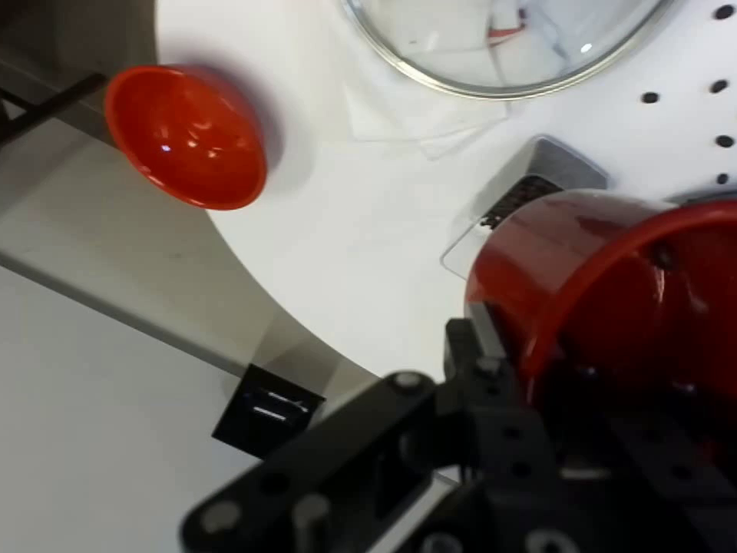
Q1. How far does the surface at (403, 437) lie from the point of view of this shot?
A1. 0.117m

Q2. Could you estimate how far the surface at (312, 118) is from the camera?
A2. 0.533m

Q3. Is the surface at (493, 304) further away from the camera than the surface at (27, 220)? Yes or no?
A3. no

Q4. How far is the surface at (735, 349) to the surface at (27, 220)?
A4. 1.459m

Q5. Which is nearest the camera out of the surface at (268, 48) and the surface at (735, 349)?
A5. the surface at (735, 349)

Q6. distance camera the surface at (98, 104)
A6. 1.515m

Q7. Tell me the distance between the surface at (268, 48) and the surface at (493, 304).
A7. 0.413m

